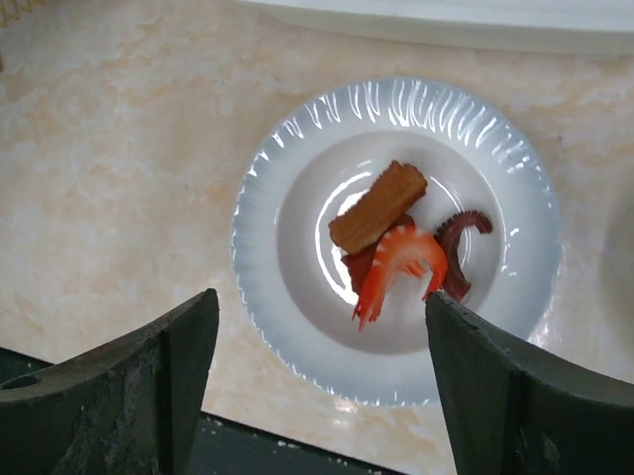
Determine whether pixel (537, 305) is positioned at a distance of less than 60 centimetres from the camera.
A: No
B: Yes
B
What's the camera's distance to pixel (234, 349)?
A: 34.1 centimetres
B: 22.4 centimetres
A
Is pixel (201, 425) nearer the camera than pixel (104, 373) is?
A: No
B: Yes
A
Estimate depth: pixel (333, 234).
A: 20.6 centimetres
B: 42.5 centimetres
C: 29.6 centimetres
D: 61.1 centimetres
C
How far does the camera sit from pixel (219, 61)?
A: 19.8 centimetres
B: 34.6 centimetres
B
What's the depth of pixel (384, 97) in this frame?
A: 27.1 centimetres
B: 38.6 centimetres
A
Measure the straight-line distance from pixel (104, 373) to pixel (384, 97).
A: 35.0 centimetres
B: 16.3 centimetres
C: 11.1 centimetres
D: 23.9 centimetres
D
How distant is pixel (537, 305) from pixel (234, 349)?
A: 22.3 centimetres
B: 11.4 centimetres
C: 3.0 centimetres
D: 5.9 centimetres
A
